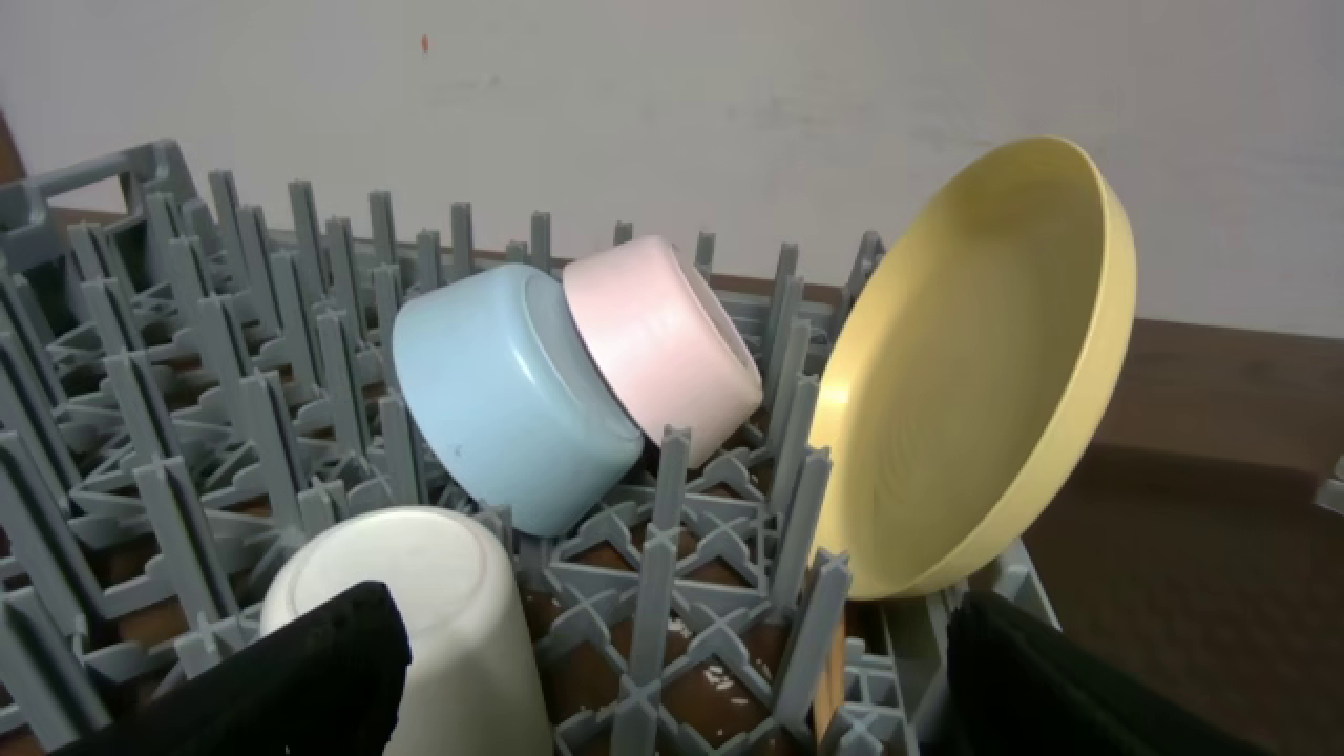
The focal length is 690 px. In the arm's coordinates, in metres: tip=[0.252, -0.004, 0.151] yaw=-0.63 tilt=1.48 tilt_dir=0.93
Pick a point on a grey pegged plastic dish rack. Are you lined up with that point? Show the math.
Grey pegged plastic dish rack: at (206, 433)
Where the gripper would land if lowered vertically: below the image
Error right in the image ~ -0.219 m
Error up in the image ~ 0.210 m
Image right, in the arm's axes = (cos(yaw), sin(yaw)) = (cos(-0.63), sin(-0.63)) = (0.808, -0.589)
Image up, in the arm's axes = (-sin(yaw), cos(yaw)) = (0.589, 0.808)
Move = error right * image right + error up * image up = -0.219 * (0.808, -0.589) + 0.210 * (0.589, 0.808) = (-0.053, 0.299) m
New position = tip + move = (0.252, -0.004) + (-0.053, 0.299) = (0.199, 0.295) m
Length of the move = sqrt((-0.053)**2 + 0.299**2) = 0.304 m
Lined up (within 0.02 m)? 0.304 >= 0.02, so no
